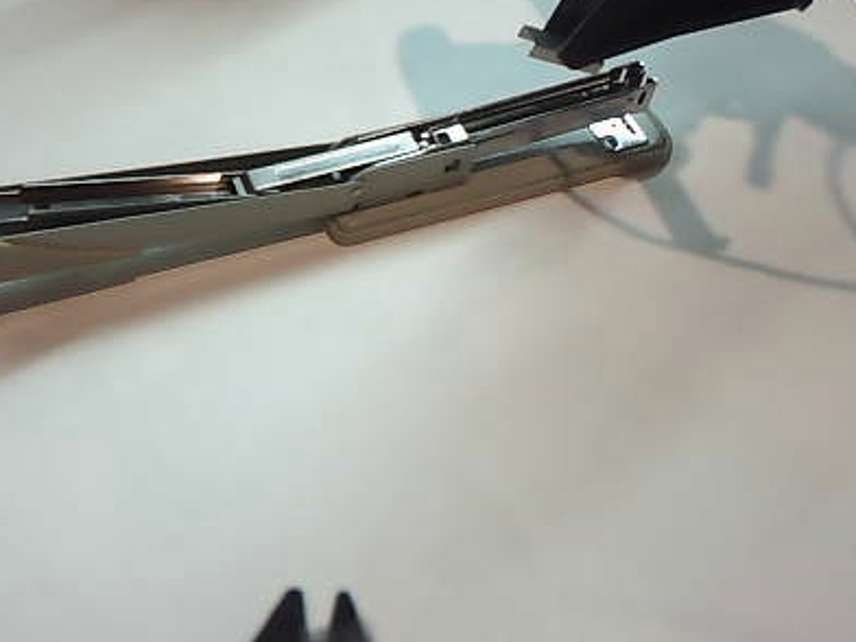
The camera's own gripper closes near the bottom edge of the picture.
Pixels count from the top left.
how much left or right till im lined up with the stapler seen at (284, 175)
left by 3.9 cm
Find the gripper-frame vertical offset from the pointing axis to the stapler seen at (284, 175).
down by 7.5 cm
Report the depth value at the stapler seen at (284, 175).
approx. 35.6 cm
